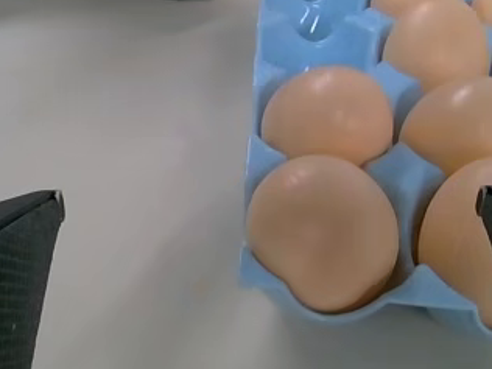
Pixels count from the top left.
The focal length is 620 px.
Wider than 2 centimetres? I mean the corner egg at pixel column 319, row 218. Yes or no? yes
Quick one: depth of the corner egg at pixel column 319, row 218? 158 millimetres
